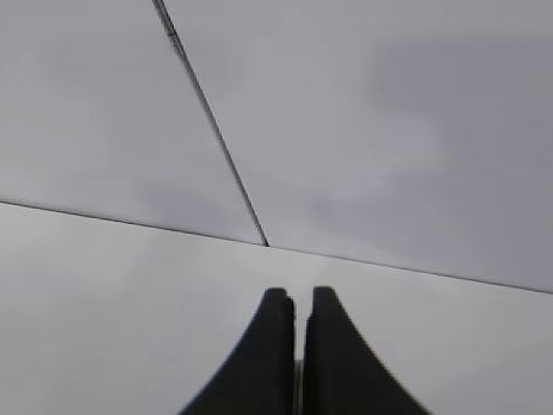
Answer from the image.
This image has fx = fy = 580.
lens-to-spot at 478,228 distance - 12.0 inches.
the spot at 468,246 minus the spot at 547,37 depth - 4.8 inches.
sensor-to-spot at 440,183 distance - 11.2 inches.
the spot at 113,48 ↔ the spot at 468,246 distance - 8.4 inches.
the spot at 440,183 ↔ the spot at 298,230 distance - 4.4 inches.
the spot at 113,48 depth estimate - 11.2 inches.
